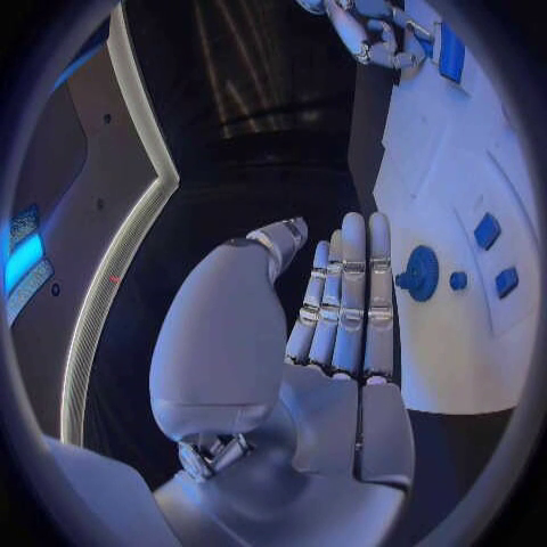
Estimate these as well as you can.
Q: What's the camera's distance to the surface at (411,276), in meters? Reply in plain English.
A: The distance from the camera to the surface at (411,276) is 0.172m.
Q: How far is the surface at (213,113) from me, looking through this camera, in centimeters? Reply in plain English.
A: The surface at (213,113) lies at roughly 87.9cm from the camera.
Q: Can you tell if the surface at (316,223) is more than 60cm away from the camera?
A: yes
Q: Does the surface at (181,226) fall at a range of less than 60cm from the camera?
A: no
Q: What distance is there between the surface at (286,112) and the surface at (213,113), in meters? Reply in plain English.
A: The actual distance between the surface at (286,112) and the surface at (213,113) is close to 0.561m.
